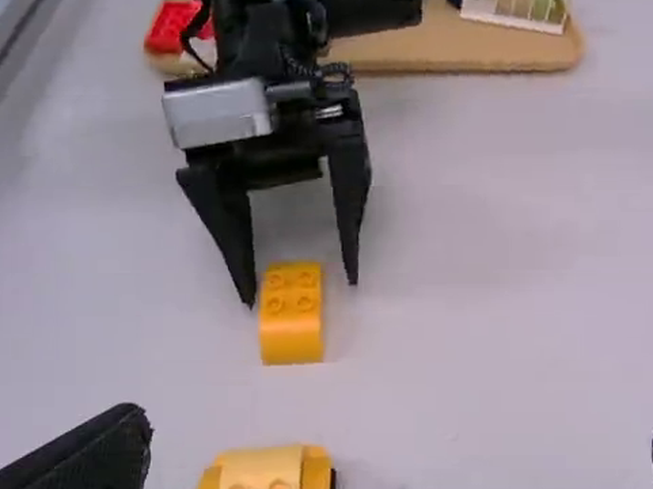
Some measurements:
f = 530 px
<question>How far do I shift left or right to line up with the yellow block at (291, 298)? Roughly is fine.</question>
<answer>About 6 centimeters left, I think.</answer>
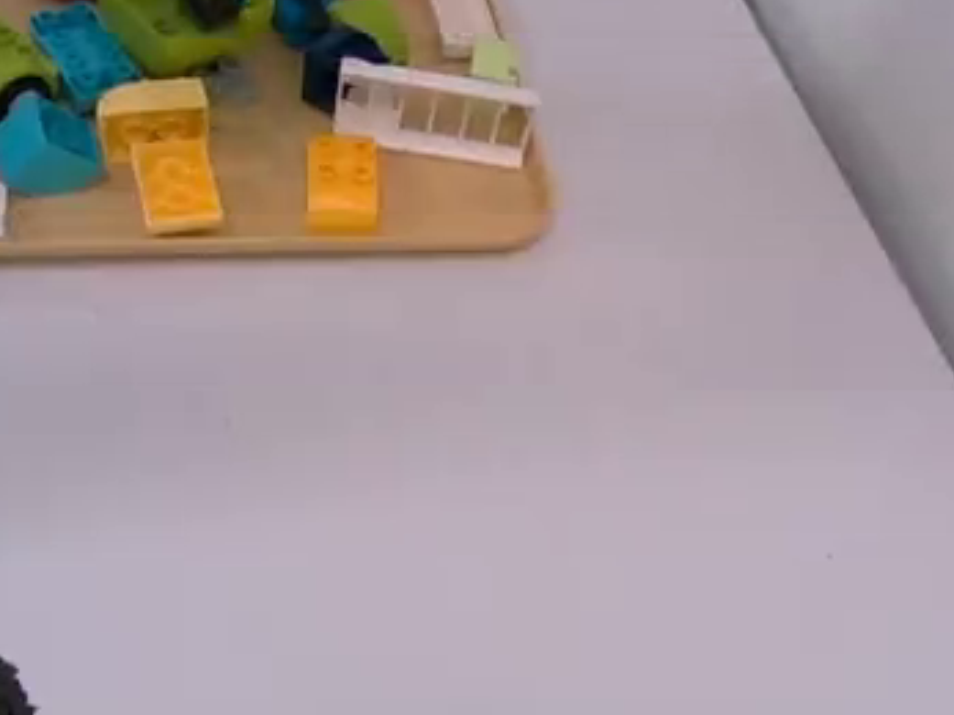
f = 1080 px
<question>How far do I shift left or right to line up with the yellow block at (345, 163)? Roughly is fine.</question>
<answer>About 9 centimeters left, I think.</answer>
